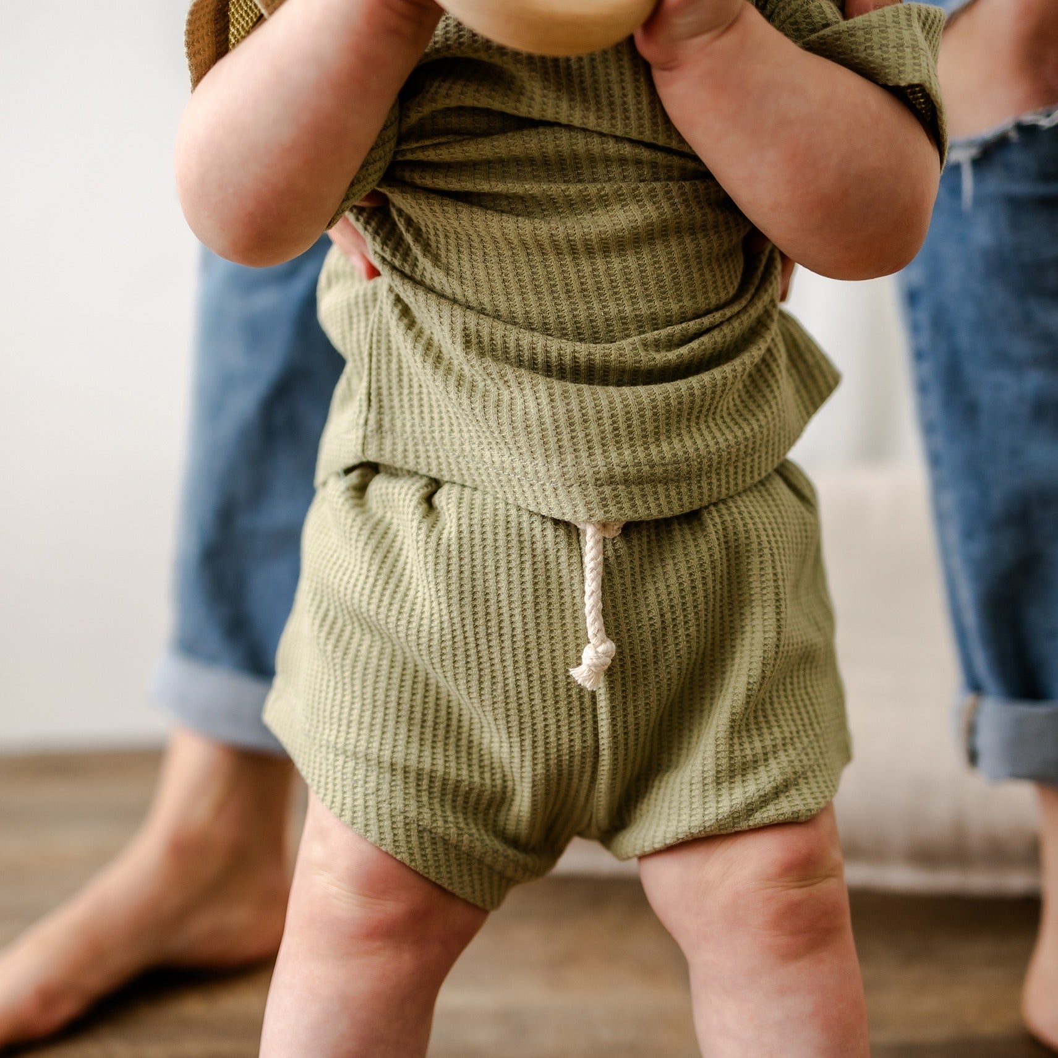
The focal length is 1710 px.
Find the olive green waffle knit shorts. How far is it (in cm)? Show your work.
Position in the image: (506, 703)
Edge pixels: (277, 674), (840, 682)
Apparent span = √((840 − 277)² + (682 − 674)²) = 563 px
Actual span ≈ 23.4 cm
Depth = focal length × actual span / apparent span = 1710 × 23.4 / 563 = 71.1 cm
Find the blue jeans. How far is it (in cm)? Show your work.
Position in the image: (245, 492)
Edge pixels: (216, 738), (271, 268)
Apparent span = √((271 − 216)² + (738 − 268)²) = 473 px
Actual span ≈ 29.5 cm
Depth = focal length × actual span / apparent span = 1710 × 29.5 / 473 = 106.6 cm
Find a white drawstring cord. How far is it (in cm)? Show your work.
Position in the image: (593, 606)
Edge pixels: (593, 689), (599, 522)
Apparent span = √((599 − 593)² + (689 − 522)²) = 167 px
Actual span ≈ 6.7 cm
Depth = focal length × actual span / apparent span = 1710 × 6.7 / 167 = 68.6 cm
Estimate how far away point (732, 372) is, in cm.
69.3
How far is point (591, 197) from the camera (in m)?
0.676
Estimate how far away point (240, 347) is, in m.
1.048
